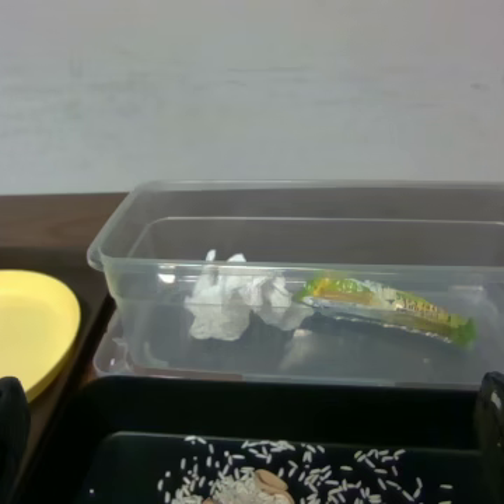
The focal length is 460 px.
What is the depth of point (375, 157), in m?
0.588
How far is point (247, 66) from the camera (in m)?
0.537
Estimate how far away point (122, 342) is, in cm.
35.4
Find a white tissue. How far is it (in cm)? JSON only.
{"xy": [233, 294], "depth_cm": 28.5}
